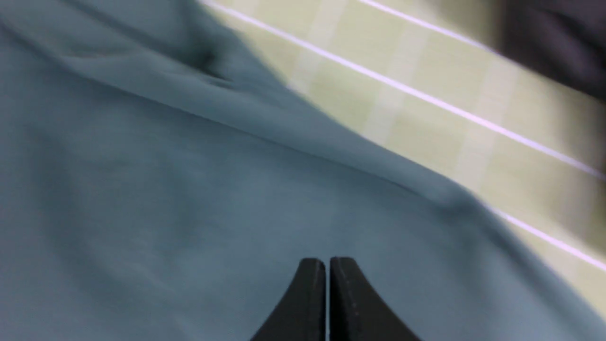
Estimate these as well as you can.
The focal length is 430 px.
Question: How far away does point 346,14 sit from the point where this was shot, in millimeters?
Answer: I'd say 242 mm.

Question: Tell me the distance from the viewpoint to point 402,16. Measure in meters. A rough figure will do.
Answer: Point 402,16 sits about 0.24 m away.

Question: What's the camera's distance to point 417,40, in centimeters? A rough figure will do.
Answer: It's about 23 cm away.

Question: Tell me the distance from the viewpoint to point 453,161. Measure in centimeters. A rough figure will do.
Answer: Looks like 22 cm.

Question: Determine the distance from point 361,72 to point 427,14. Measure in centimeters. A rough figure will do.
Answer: About 4 cm apart.

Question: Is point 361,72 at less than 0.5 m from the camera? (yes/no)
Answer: Yes

